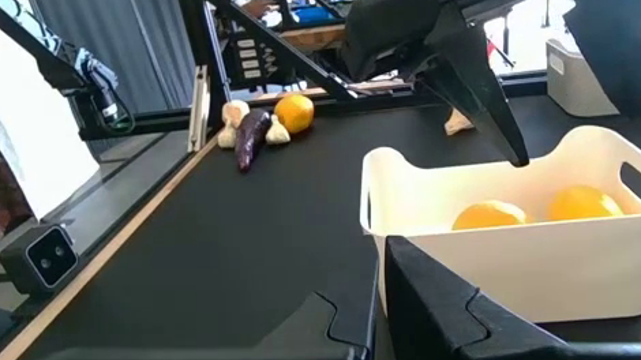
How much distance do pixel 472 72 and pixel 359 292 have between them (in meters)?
0.17

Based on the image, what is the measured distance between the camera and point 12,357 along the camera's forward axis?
1.148 feet

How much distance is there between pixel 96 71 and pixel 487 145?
0.73 m

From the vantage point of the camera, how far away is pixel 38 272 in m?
0.42

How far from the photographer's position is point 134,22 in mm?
3313

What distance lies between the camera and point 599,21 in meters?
0.22

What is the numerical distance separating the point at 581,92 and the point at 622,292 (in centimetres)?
41.2

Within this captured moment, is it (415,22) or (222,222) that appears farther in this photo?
(222,222)

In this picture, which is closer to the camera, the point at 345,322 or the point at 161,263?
the point at 345,322

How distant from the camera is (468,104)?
220 millimetres

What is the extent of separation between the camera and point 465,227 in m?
0.31

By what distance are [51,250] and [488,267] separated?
0.40 metres

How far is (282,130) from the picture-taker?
700 mm

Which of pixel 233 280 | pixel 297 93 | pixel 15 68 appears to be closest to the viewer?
pixel 233 280

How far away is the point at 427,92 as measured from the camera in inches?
30.17

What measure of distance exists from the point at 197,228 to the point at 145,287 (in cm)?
10.4

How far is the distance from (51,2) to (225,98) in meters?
3.15

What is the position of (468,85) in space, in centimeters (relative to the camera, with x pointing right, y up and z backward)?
(7.2, 4.6, -21.0)

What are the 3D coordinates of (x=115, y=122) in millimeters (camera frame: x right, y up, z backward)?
(-406, 115, -904)

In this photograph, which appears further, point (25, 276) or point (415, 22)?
point (25, 276)

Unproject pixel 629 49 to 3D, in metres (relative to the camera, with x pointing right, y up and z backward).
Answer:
(0.159, 0.067, -0.216)

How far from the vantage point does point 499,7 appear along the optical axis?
20.1cm

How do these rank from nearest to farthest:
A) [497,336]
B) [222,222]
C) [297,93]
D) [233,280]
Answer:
1. [497,336]
2. [233,280]
3. [222,222]
4. [297,93]
